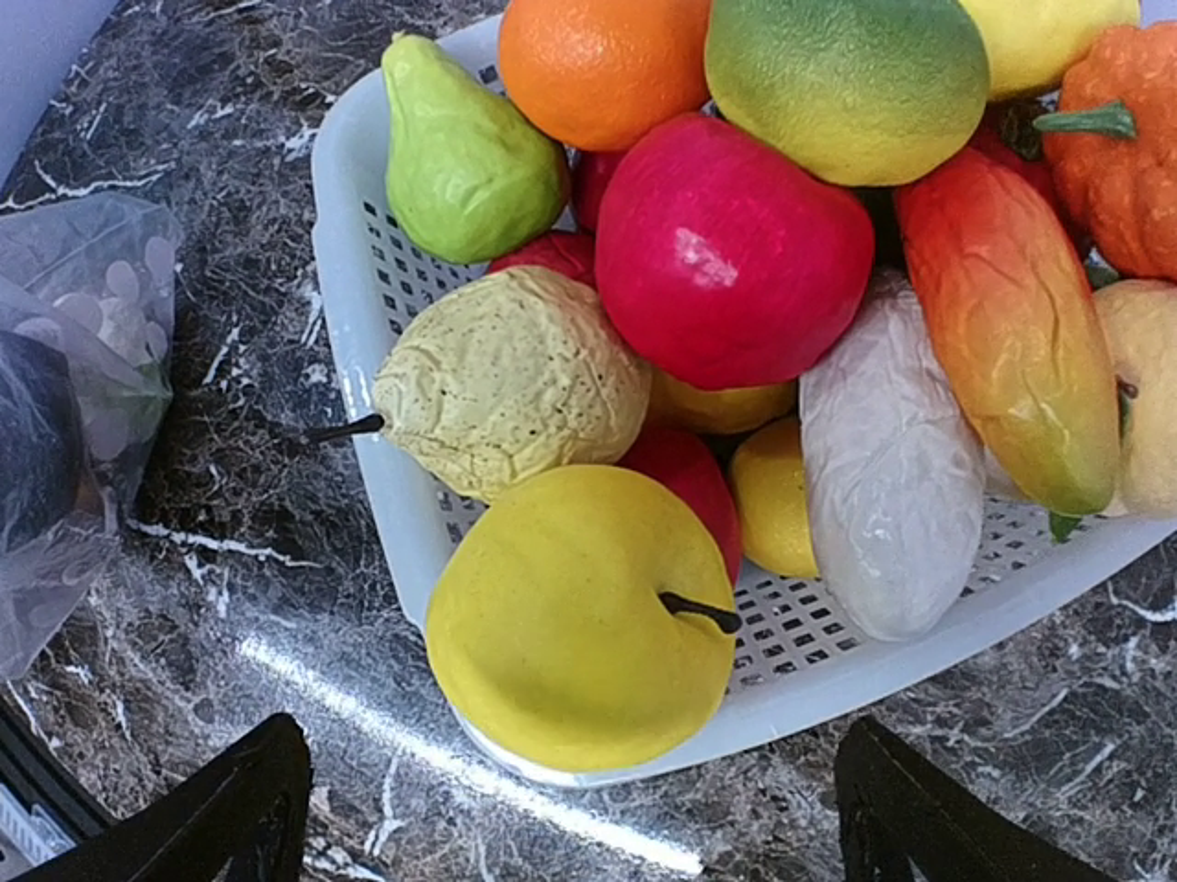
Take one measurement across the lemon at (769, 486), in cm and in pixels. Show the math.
Real span: about 5.2 cm
Endpoints: (762, 429), (780, 573)
Apparent span = sqrt((780 - 762)^2 + (573 - 429)^2) = 145 px
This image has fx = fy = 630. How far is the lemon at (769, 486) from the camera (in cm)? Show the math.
Distance from the camera = focal length * real span / apparent span = 630 * 5.2 / 145 = 22.6 cm
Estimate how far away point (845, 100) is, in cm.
11.4
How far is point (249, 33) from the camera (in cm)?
37.1
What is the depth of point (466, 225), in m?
0.201
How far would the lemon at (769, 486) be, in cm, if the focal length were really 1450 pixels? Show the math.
Distance from the camera = focal length * real span / apparent span = 1450 * 5.2 / 145 = 52.0 cm
